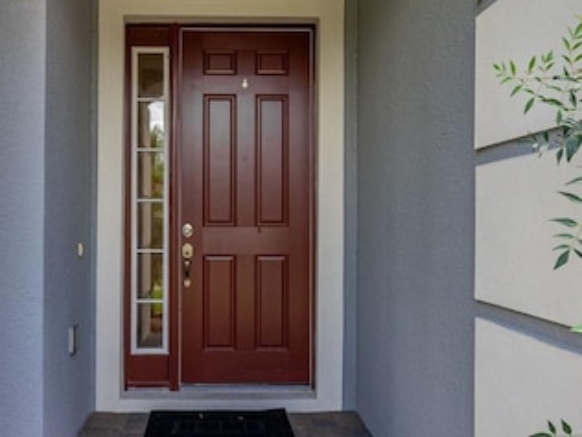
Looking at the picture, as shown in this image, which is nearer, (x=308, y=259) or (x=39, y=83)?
(x=39, y=83)

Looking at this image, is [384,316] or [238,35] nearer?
[384,316]

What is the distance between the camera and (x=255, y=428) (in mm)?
3294

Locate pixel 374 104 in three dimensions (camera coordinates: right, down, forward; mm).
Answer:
(432, -601, 3293)

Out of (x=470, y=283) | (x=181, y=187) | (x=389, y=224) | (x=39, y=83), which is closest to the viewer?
(x=470, y=283)

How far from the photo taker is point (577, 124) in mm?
1134

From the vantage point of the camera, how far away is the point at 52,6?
266 centimetres

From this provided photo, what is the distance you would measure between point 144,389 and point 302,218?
56.1 inches

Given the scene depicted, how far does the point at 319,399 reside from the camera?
3647 mm

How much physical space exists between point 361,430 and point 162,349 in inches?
49.6

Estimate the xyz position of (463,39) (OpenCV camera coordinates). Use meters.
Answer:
(0.56, -0.59, 2.08)

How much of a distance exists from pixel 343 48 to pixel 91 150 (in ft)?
5.26

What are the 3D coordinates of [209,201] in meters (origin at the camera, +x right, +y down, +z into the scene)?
(-0.51, -0.10, 3.74)

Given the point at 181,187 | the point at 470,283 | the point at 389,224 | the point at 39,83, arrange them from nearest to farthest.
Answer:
the point at 470,283
the point at 39,83
the point at 389,224
the point at 181,187

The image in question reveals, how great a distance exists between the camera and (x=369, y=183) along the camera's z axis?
3.39m

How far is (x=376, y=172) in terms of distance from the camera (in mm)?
3222

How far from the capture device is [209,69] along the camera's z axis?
3.73 meters

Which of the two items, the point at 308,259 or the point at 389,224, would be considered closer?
the point at 389,224

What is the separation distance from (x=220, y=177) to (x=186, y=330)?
0.96 metres

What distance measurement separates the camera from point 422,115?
2495mm

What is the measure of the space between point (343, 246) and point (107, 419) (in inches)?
66.5

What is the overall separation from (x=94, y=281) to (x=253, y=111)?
140 cm

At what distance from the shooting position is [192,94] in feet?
12.2
